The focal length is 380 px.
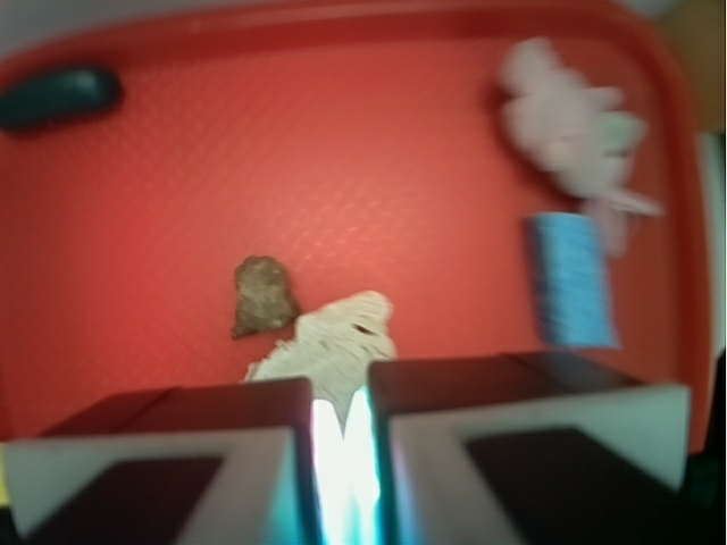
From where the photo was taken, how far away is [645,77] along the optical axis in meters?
0.184

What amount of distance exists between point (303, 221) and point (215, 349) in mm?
75

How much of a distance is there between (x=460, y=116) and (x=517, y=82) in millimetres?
33

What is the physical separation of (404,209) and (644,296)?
13.6cm

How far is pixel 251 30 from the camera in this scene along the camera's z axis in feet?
0.559

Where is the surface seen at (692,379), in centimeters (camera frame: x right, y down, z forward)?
(18.8, 5.5, 18.4)

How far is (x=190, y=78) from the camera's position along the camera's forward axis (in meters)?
0.179

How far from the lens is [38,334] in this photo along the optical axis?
0.179 m

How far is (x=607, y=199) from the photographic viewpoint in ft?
0.548

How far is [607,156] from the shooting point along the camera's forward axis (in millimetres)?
154

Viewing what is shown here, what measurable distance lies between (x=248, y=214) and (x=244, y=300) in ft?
0.145

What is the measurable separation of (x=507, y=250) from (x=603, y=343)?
0.062m

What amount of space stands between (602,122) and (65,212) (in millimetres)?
253

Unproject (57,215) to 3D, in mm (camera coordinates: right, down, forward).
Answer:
(-144, -32, 178)

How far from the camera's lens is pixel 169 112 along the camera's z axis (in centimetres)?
17.9

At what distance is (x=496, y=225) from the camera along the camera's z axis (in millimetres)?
184

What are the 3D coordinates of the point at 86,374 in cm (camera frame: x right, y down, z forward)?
(-12.9, 4.8, 18.0)

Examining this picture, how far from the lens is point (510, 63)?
0.152m
